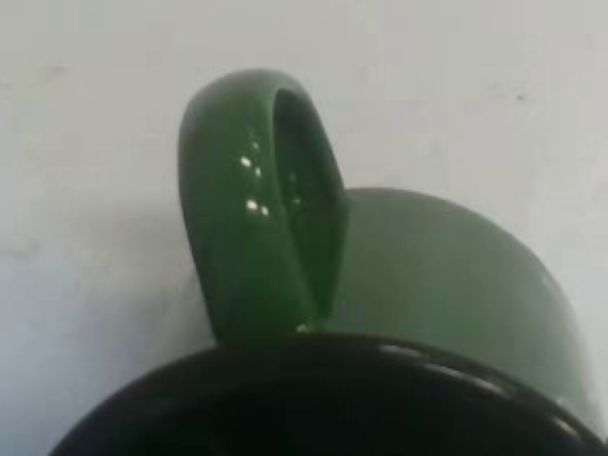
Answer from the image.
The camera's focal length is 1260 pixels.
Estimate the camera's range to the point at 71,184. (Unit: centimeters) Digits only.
30.0
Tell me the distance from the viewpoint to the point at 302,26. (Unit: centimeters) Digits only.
29.9
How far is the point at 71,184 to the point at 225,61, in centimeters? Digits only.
4.6
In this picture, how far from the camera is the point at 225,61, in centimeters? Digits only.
29.9
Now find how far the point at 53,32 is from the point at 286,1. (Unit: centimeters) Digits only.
5.5
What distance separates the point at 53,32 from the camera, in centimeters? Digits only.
30.3
